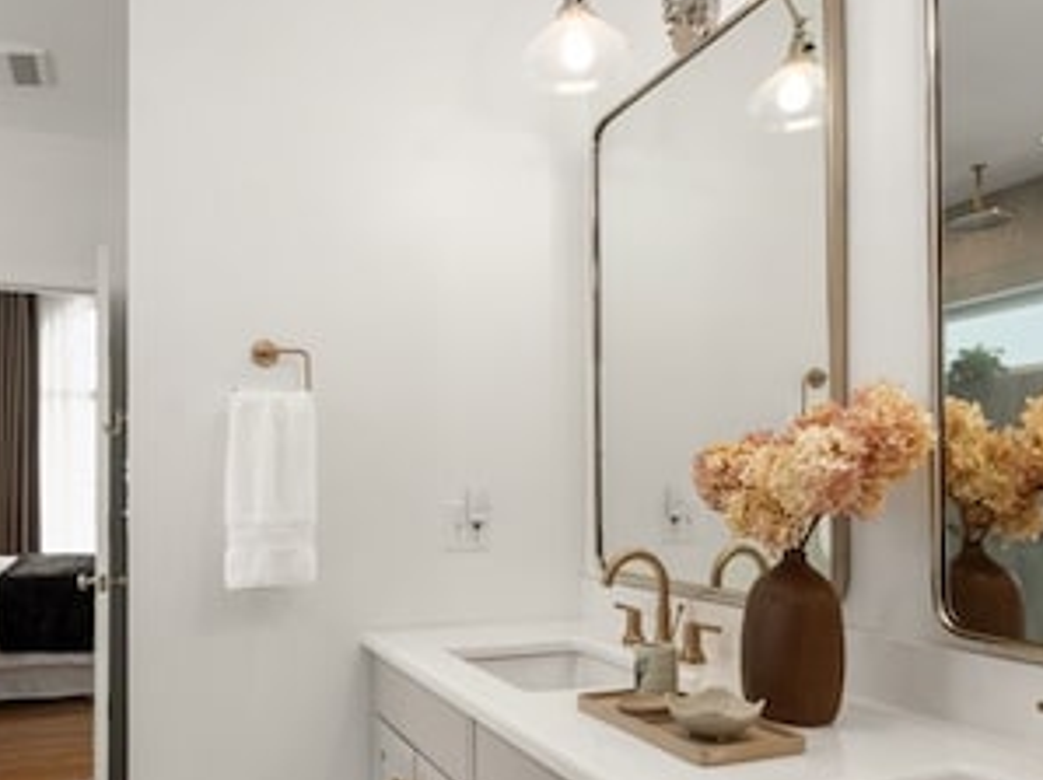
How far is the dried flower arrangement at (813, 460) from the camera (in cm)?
118.7
